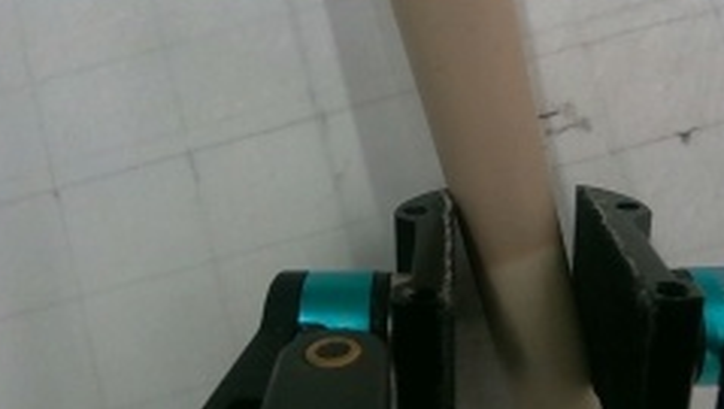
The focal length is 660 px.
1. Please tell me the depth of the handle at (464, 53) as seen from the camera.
9 centimetres.
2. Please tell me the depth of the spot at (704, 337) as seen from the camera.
7 centimetres.
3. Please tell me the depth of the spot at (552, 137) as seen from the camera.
11 centimetres.
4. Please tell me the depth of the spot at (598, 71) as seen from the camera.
11 centimetres.
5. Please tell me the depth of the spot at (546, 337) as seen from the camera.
8 centimetres.
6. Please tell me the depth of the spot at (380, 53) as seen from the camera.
11 centimetres.
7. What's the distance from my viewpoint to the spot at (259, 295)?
11 centimetres.
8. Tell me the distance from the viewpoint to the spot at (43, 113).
12 centimetres.
